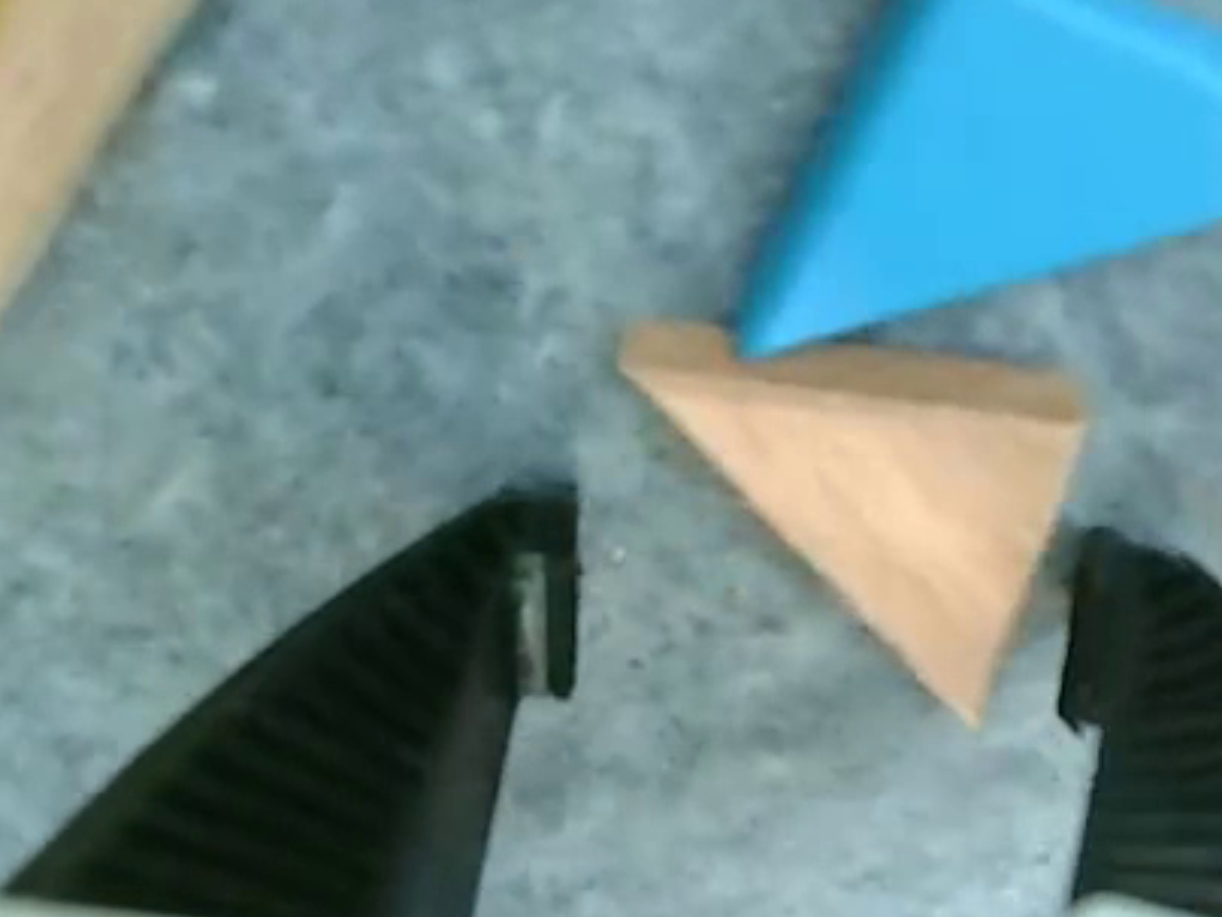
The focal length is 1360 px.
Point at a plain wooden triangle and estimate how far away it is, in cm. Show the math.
Pixel: (911, 470)
Endpoints: (790, 541), (969, 361)
Size in the image = √((969 − 790)² + (541 − 361)²) = 254 px
True size ≈ 2.0 cm
Depth = focal length × true size ÷ size in the image = 1360 × 2.0 ÷ 254 = 10.7 cm
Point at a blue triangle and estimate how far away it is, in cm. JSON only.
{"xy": [1039, 122], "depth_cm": 8.7}
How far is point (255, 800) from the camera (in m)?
0.085
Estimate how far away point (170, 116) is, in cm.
10.0
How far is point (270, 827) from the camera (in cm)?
8.3
